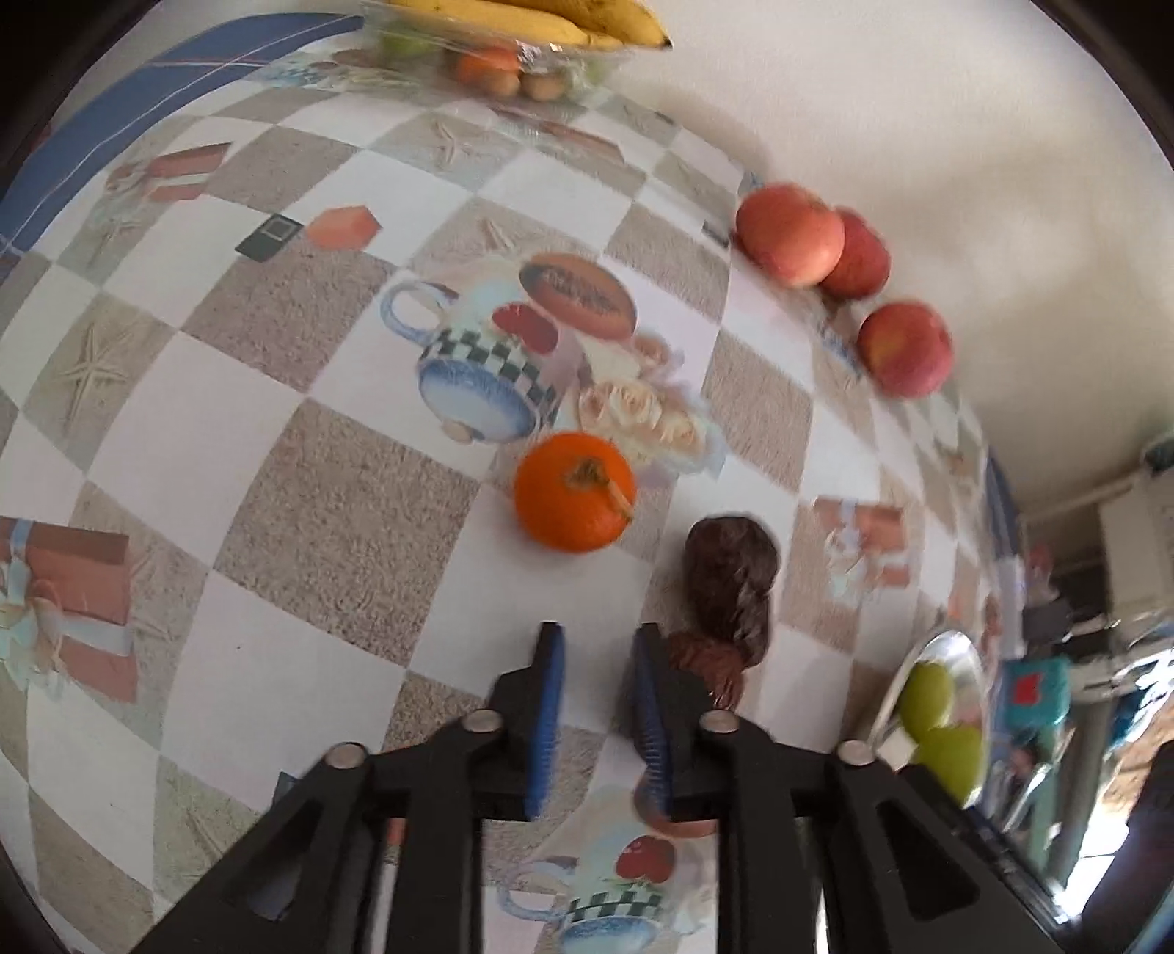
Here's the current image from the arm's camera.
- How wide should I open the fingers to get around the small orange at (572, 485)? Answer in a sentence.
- Measured across, the small orange at (572, 485) comes to 3.5 cm.
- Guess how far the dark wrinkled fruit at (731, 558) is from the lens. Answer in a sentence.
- The dark wrinkled fruit at (731, 558) lies at roughly 13.7 cm from the camera.
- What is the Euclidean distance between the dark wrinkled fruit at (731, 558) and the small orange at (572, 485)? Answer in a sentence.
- The small orange at (572, 485) lies at a distance from the dark wrinkled fruit at (731, 558) of about 5.6 cm.
